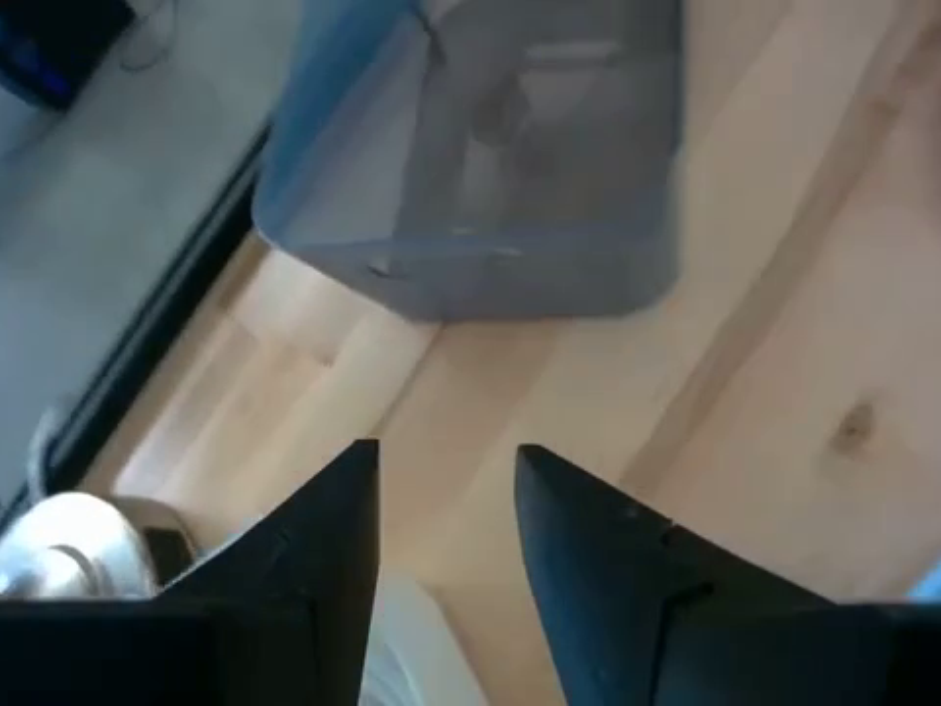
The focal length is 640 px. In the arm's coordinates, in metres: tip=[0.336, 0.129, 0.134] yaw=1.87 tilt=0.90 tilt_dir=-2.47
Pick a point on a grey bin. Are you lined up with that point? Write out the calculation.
Grey bin: pixel (502, 157)
Spot straight below the gripper: (582, 572)
Offset right in the image ≈ -0.008 m
Offset up in the image ≈ 0.176 m
Image right, in the arm's axes = (cos(yaw), sin(yaw)) = (cos(1.87), sin(1.87)) = (-0.295, 0.956)
Image up, in the arm's axes = (-sin(yaw), cos(yaw)) = (-0.956, -0.295)
Move = offset right × image right + offset up × image up = -0.008 × (-0.295, 0.956) + 0.176 × (-0.956, -0.295) = (-0.166, -0.060) m
Goal = tip + move = (0.336, 0.129) + (-0.166, -0.060) = (0.170, 0.069) m
Length of the move = √((-0.166)² + (-0.060)²) = 0.177 m
Lined up (within 0.02 m)? 0.177 ≥ 0.02, so no
